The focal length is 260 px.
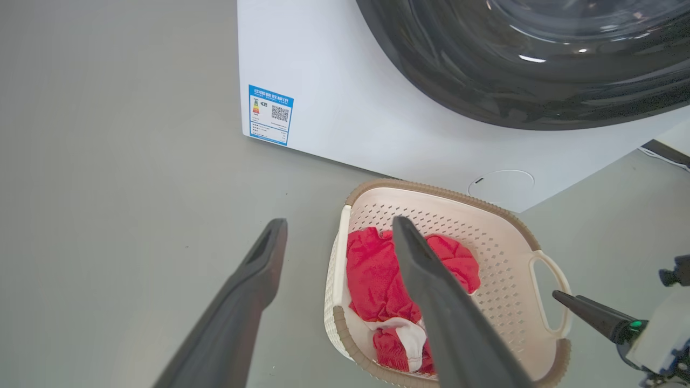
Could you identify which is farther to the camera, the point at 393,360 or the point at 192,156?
the point at 192,156

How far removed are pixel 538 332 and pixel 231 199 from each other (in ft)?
1.624

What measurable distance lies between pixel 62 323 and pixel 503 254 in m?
0.632

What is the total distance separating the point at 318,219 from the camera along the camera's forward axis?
18.29 inches

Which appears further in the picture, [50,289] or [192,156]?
[192,156]

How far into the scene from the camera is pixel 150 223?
1.266ft

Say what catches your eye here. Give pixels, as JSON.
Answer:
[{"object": "white washer", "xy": [377, 118]}]

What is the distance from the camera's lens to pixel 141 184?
40.9cm

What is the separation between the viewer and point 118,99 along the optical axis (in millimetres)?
462

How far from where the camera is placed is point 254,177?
0.468 m

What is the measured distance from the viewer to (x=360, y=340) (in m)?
0.361

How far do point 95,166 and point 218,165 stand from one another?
183 mm

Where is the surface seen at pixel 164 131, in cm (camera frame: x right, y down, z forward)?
(-31.8, -13.0, 46.1)

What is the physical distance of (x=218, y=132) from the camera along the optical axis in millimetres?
489

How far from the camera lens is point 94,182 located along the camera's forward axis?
392mm

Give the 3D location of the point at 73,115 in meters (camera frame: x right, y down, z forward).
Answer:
(-0.461, -0.153, 0.429)

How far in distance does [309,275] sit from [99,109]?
0.467m
